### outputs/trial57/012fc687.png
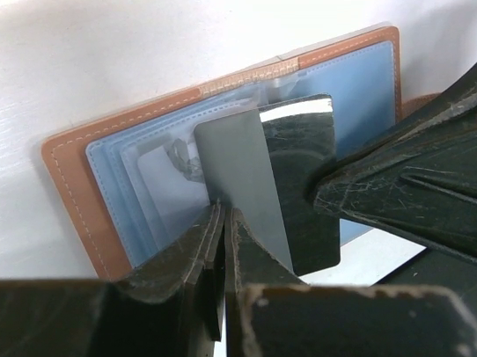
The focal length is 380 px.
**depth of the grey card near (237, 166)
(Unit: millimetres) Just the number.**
148

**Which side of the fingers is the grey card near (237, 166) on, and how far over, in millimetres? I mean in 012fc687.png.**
5 right

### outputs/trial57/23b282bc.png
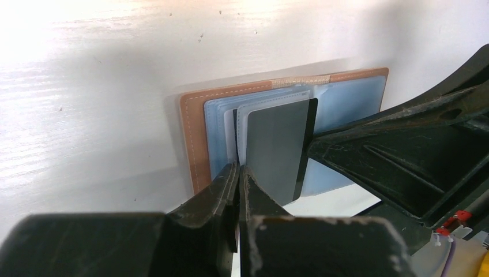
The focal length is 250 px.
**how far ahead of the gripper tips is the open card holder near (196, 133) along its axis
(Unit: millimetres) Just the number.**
19

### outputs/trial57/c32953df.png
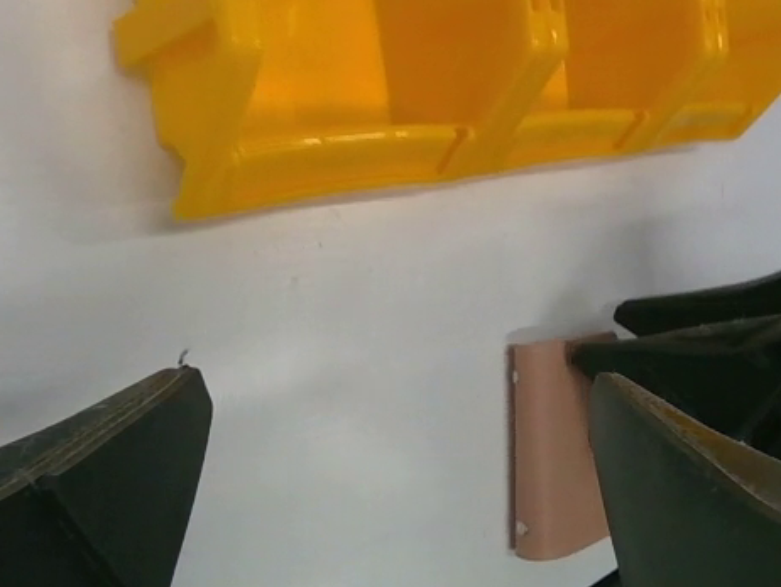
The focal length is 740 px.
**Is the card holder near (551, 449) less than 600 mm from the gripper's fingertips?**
yes

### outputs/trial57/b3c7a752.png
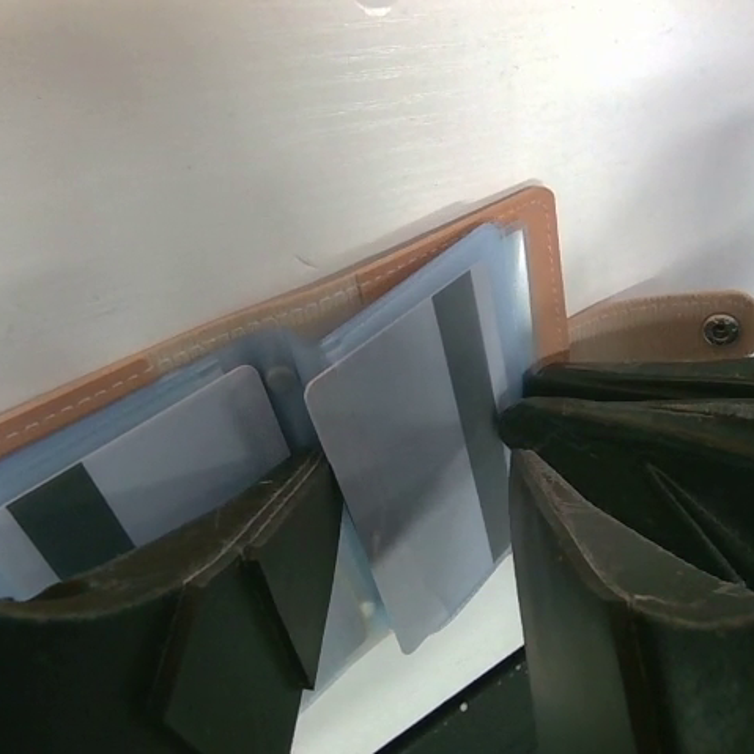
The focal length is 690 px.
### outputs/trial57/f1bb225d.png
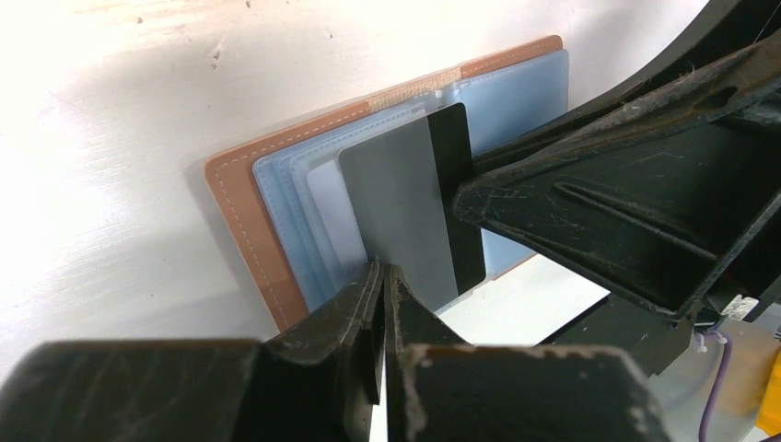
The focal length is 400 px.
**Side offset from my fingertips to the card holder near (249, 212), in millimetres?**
43 left

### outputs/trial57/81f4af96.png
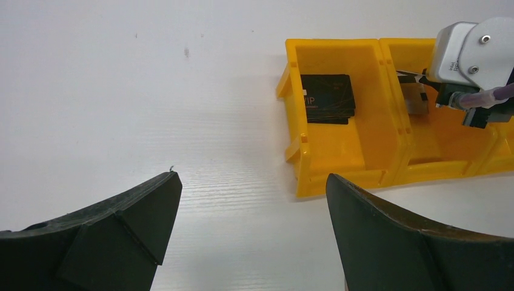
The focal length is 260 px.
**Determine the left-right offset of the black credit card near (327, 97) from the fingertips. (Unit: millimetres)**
95 right

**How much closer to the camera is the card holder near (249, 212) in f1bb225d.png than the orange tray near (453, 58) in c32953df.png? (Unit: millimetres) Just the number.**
141

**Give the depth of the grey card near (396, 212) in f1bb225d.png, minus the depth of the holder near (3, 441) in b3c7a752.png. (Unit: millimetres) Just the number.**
39

